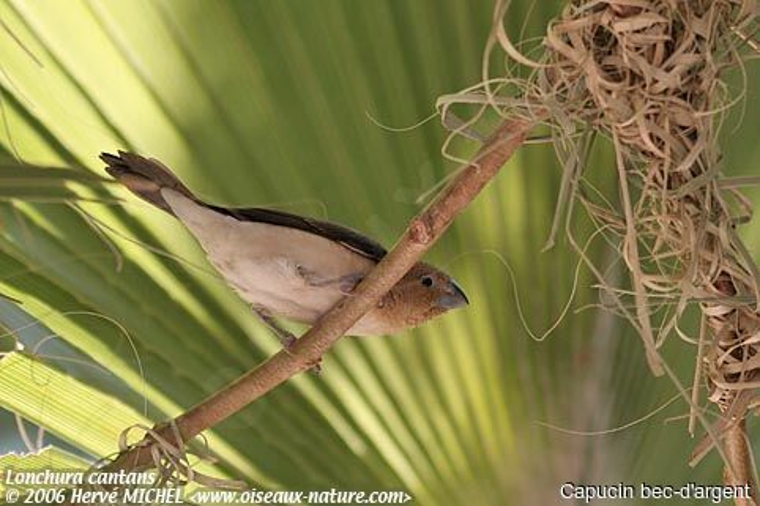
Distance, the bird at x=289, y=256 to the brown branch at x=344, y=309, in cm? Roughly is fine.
They're about 5 centimeters apart.

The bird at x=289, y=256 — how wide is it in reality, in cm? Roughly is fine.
My estimate is 3 centimeters.

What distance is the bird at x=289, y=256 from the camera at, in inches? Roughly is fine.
It's about 19 inches away.

